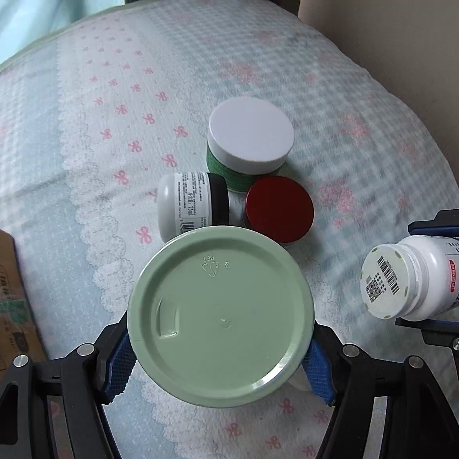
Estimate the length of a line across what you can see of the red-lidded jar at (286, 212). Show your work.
Real size ≈ 5.3 cm
Endpoints: (247, 193), (311, 224)
Apparent size = √((311 - 247)² + (224 - 193)²) = 71 px
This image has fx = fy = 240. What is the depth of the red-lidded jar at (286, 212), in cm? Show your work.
Depth = focal length × real size / apparent size = 240 × 5.3 / 71 = 17.9 cm
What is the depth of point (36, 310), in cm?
17.3
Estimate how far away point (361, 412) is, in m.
0.04
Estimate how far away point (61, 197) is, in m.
0.20
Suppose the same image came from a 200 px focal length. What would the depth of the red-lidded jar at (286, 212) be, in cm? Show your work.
Depth = focal length × real size / apparent size = 200 × 5.3 / 71 = 14.9 cm
